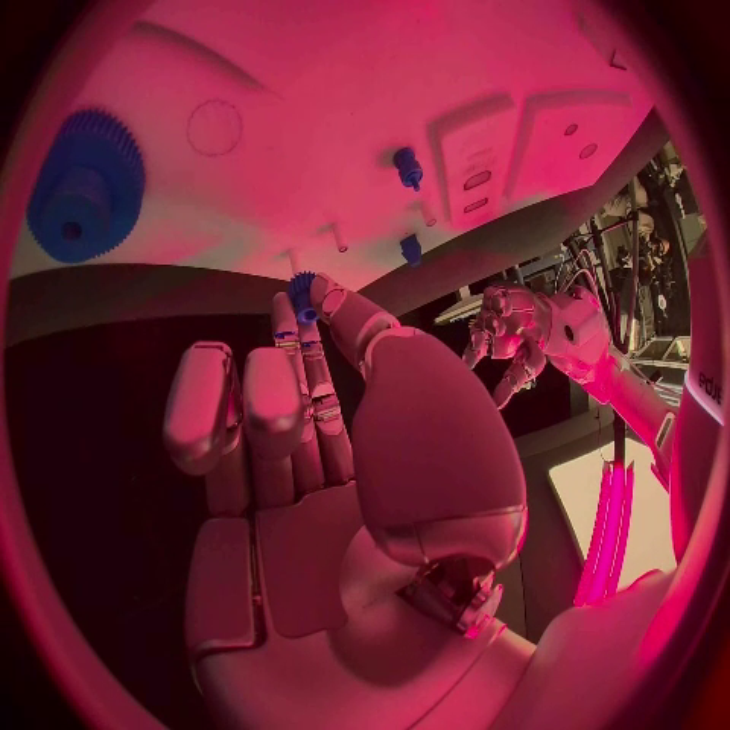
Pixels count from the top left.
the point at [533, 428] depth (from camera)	2211 mm
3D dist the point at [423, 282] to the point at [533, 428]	3037 mm
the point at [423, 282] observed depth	398 mm
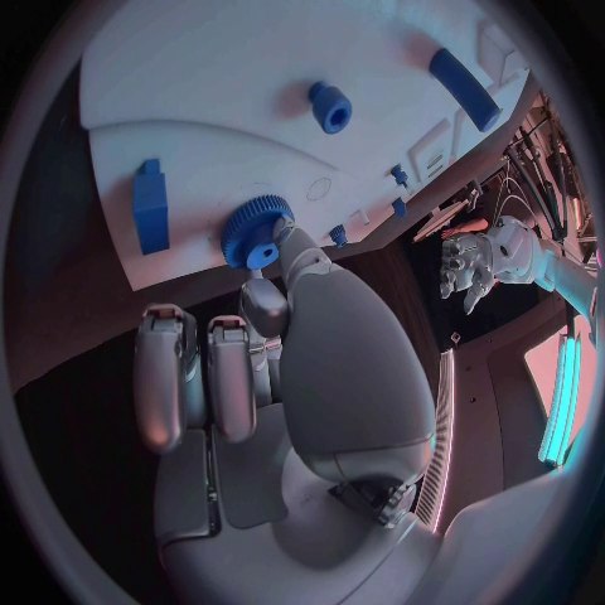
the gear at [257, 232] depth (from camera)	114 mm
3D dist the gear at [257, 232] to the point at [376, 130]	100 mm
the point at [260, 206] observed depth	104 mm
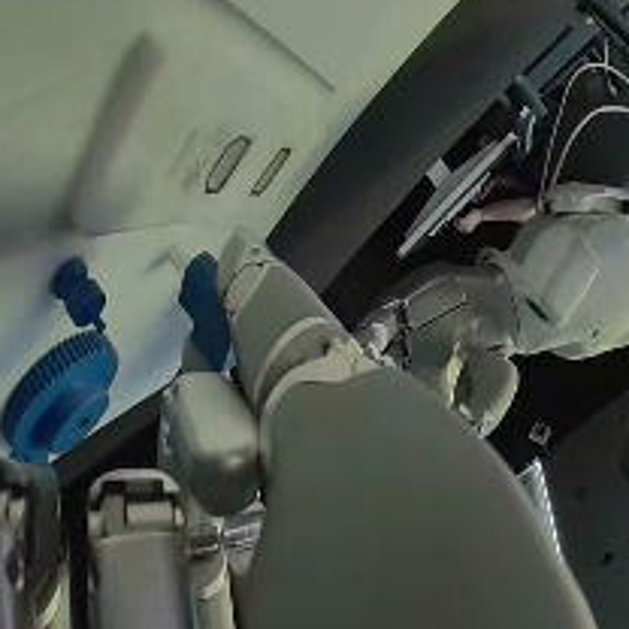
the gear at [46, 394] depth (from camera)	143 mm
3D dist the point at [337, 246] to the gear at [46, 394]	417 mm
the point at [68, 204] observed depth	107 mm
